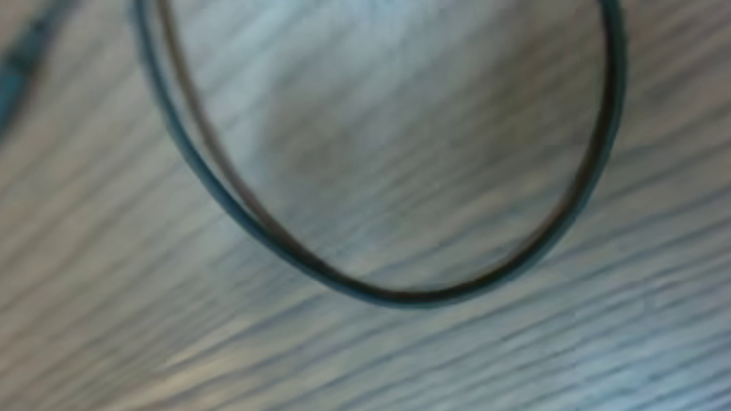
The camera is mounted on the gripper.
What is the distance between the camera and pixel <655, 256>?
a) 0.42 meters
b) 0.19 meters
b) 0.19 meters
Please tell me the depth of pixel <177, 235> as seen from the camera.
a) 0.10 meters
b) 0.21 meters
b) 0.21 meters
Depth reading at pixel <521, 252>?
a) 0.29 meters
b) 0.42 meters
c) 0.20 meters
c) 0.20 meters
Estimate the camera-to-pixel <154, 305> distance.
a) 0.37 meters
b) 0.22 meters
b) 0.22 meters
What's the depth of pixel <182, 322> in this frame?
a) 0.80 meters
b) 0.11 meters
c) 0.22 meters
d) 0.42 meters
c) 0.22 meters
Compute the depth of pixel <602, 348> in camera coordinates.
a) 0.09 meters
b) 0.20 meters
b) 0.20 meters
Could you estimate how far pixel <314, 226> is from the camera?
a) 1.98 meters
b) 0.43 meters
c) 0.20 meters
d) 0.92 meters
c) 0.20 meters
